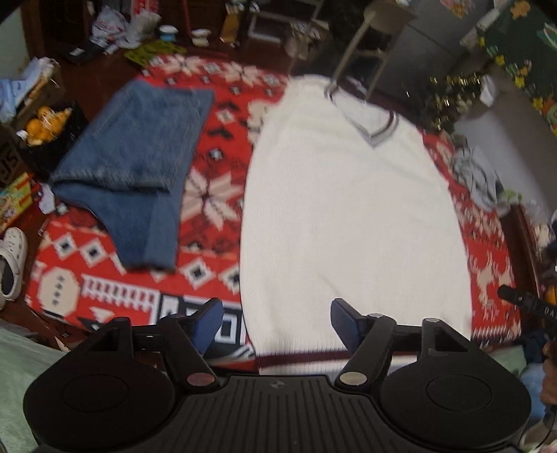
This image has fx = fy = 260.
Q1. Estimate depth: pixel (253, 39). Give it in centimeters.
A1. Roughly 149.8 centimeters.

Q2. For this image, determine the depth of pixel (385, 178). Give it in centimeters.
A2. 42.0 centimeters, roughly.

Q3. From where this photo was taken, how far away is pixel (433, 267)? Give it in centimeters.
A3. Roughly 37.5 centimeters from the viewpoint.

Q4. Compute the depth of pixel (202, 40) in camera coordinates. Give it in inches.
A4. Looks like 50.6 inches.

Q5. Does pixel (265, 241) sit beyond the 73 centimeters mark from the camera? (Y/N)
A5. N

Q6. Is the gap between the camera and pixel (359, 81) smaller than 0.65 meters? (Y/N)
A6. N

